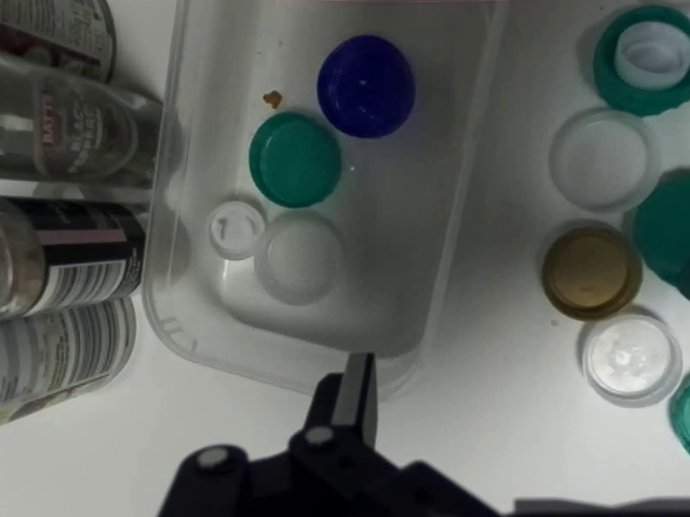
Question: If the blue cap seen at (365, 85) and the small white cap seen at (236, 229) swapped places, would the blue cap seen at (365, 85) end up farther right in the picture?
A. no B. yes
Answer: A

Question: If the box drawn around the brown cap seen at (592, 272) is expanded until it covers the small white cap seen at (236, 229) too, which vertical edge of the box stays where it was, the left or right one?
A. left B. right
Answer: B

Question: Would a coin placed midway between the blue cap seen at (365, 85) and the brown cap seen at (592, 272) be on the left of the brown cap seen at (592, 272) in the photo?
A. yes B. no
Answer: A

